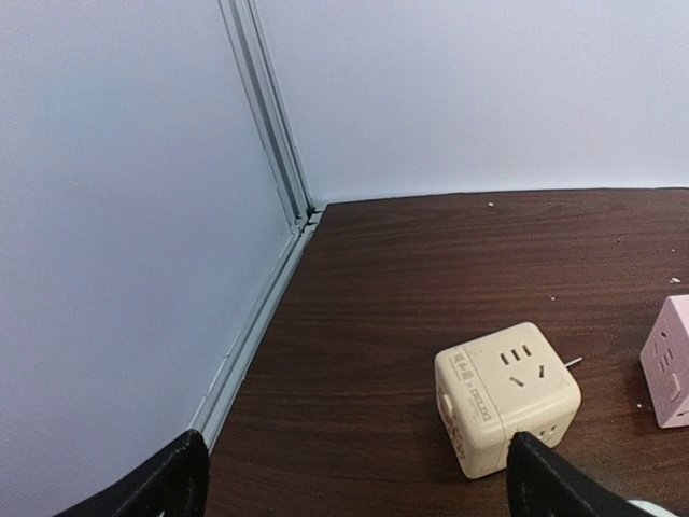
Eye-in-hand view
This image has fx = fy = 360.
Can you see whether pixel (327, 237) or pixel (298, 474) is farther from the camera?
Answer: pixel (327, 237)
How far back from the lens is pixel (497, 102)?
Answer: 0.370 m
Could you work out the distance between pixel (253, 187) and pixel (497, 102)?
Answer: 0.302 m
Which one is less deep in the scene, pixel (391, 153) or pixel (493, 393)?
Answer: pixel (493, 393)
Of pixel (253, 187) and pixel (472, 483), which has the smaller depth?
Answer: pixel (472, 483)
distance from pixel (391, 153) to pixel (298, 474)?
Answer: 0.375 m
